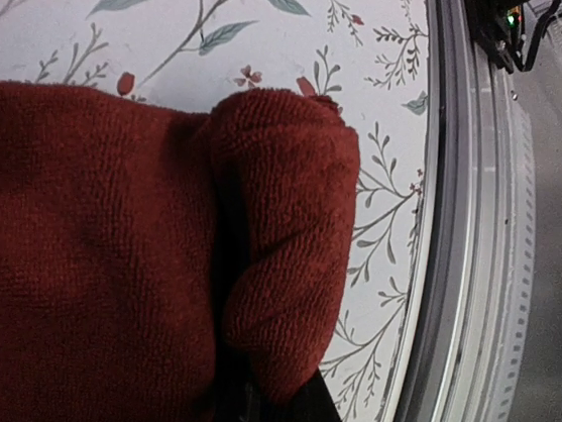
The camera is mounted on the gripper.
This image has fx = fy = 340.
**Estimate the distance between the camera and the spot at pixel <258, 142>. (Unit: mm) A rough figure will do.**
70 mm

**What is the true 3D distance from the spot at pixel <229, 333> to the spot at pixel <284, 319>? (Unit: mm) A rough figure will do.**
13 mm

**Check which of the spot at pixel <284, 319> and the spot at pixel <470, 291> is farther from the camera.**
the spot at pixel <470, 291>

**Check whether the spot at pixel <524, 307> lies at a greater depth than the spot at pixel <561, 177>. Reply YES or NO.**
NO

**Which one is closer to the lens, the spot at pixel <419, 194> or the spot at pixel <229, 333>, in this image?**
the spot at pixel <229, 333>

